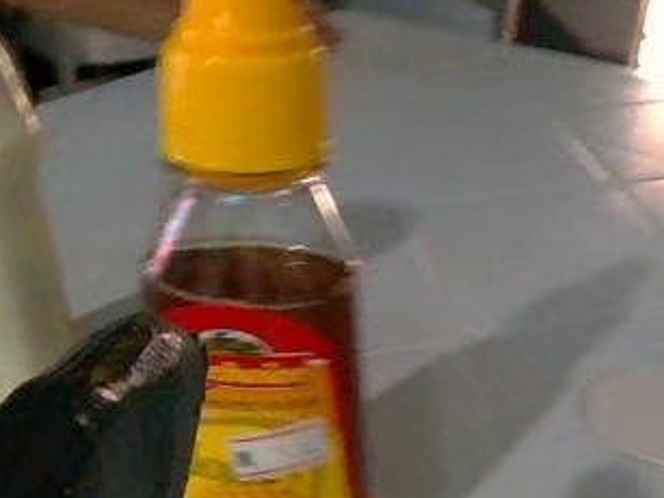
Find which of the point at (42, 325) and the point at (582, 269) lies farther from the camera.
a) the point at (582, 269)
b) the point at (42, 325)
a)
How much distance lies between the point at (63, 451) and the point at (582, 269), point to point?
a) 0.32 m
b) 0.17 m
a)
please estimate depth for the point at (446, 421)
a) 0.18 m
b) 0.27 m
b)
